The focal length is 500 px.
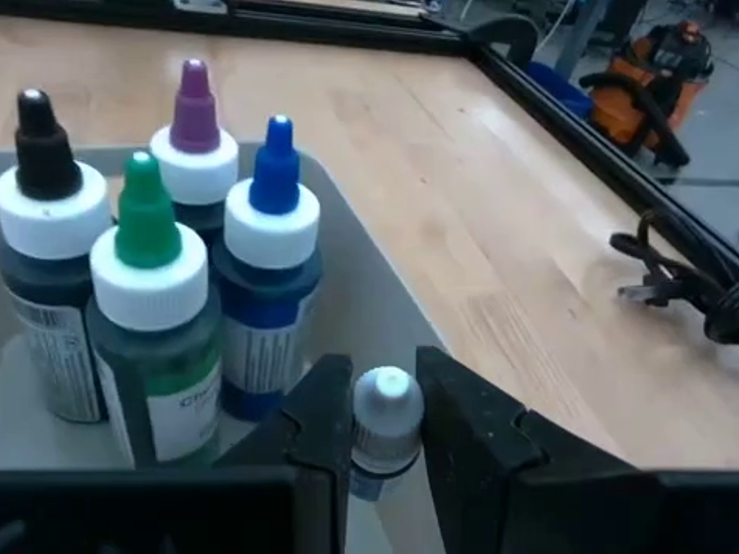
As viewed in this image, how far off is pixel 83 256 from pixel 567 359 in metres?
0.229

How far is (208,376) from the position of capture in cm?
13.9

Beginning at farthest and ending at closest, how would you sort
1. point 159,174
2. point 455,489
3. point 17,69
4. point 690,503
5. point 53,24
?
point 53,24 → point 17,69 → point 159,174 → point 455,489 → point 690,503

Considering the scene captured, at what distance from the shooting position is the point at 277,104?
407 mm

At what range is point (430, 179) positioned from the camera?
371 mm

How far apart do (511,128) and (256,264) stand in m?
0.394

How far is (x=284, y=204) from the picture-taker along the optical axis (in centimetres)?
13.6

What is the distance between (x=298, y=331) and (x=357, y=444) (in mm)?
76

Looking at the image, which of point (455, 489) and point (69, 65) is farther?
point (69, 65)

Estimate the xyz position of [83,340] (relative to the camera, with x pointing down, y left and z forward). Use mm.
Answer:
(19, 86, 145)

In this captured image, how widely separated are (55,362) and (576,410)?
219 mm

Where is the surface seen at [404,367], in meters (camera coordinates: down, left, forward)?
(0.028, -0.011, 0.157)

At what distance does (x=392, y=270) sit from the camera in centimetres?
15.6

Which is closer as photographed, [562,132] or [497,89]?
[562,132]

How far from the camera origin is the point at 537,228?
1.159 ft

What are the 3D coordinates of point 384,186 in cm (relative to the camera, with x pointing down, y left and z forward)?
(-6.2, -1.0, 35.0)

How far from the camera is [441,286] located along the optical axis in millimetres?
286

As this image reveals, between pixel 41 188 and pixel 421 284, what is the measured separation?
199 millimetres

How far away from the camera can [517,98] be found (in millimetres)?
524

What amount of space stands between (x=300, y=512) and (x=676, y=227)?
39.6cm

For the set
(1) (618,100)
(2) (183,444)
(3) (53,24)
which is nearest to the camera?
(2) (183,444)

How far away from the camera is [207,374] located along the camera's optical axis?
0.454 feet

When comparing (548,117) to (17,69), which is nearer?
(17,69)
